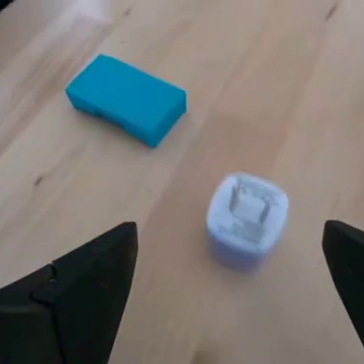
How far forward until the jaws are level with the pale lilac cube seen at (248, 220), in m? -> about 0.017 m
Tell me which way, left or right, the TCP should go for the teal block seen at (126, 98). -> left
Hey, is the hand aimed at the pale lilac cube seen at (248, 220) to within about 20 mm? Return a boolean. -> true
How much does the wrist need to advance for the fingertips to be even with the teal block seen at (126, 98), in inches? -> about 3.6 in
